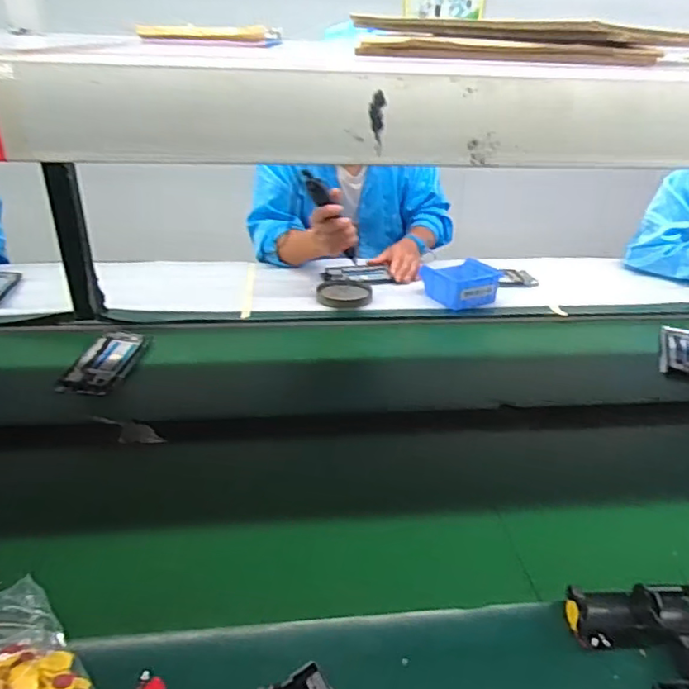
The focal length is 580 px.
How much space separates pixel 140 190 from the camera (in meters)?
1.105

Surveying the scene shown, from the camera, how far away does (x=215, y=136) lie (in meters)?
0.335

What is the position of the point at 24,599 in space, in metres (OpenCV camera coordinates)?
(-0.276, 0.220, 0.494)

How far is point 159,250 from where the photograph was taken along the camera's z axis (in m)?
1.201

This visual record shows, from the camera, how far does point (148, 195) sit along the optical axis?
113.4 cm

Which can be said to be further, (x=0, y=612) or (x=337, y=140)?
(x=0, y=612)

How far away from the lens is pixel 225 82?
12.37 inches

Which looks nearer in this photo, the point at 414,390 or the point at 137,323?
the point at 137,323

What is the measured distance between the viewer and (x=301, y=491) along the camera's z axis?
3.382 feet

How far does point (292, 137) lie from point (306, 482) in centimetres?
78.5

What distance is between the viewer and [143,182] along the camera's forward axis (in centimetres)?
110.9

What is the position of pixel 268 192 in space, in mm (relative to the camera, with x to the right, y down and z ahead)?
(-172, -341, 1325)

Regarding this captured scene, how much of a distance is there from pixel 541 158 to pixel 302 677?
34.5cm

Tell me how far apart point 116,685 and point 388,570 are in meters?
0.359

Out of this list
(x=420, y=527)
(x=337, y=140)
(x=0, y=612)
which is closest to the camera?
(x=337, y=140)

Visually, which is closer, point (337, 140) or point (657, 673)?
point (337, 140)

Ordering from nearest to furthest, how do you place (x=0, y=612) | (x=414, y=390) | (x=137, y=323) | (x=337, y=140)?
(x=337, y=140) → (x=0, y=612) → (x=137, y=323) → (x=414, y=390)

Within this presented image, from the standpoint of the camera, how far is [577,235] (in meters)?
2.405

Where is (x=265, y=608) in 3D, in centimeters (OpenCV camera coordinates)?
(-9.3, 31.2, 67.3)

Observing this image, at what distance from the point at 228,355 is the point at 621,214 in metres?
1.907

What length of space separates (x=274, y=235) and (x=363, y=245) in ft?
0.762

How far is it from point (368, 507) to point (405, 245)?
0.590m

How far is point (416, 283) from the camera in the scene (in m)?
1.234
